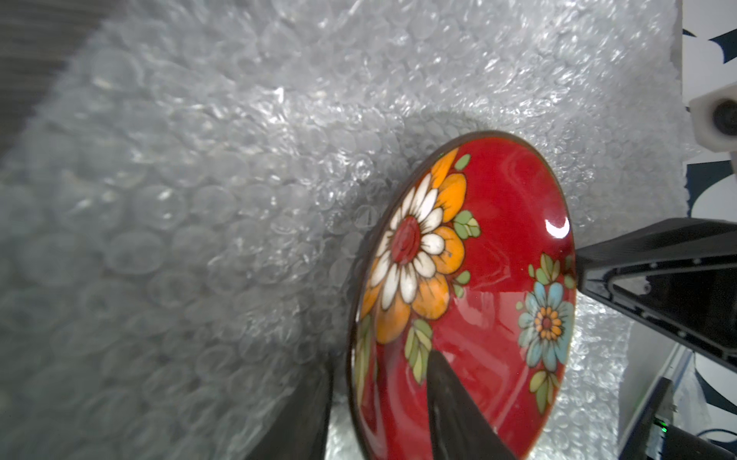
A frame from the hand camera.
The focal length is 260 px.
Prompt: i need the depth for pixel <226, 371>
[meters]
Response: 0.078 meters

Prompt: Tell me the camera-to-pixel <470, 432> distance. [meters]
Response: 0.061 meters

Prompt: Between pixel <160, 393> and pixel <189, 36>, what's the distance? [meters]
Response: 0.091 meters

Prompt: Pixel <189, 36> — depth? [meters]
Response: 0.069 meters

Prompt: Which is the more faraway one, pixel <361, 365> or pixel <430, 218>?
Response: Pixel <430, 218>

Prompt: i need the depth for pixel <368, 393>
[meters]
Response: 0.088 meters

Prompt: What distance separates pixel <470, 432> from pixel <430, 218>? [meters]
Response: 0.068 meters

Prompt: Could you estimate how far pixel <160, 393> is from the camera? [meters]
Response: 0.070 meters

